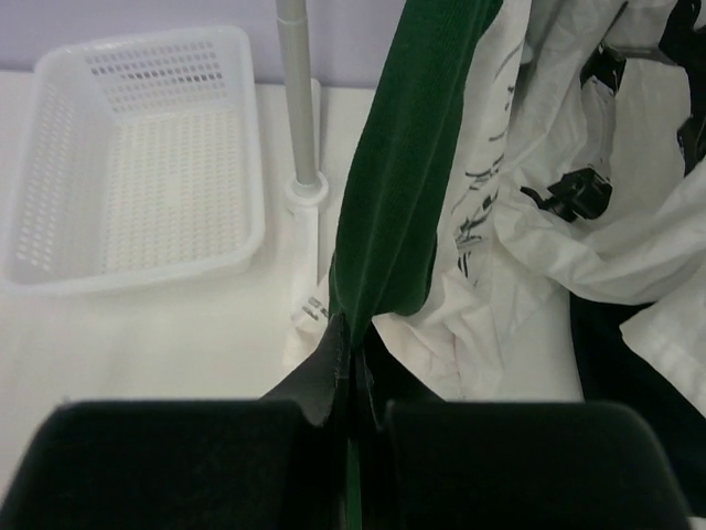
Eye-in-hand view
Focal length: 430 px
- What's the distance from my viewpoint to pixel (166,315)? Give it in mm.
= 494
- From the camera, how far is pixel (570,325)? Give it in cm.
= 47.8
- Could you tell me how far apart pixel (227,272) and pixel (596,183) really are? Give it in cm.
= 41.4
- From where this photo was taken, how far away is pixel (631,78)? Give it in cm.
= 35.3
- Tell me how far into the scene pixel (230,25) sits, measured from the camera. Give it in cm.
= 54.6
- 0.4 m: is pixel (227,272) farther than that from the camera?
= Yes
